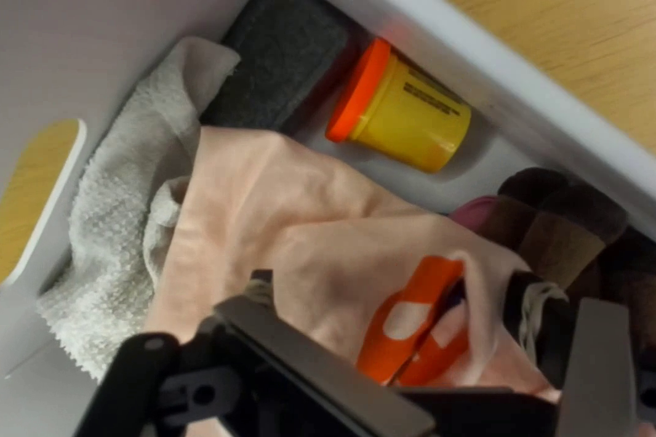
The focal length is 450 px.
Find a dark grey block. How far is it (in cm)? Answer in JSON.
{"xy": [285, 61], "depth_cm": 20.5}
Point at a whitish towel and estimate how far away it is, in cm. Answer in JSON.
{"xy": [113, 203], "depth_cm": 20.1}
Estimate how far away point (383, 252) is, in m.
0.169
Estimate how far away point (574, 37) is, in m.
0.221
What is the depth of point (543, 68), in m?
0.229
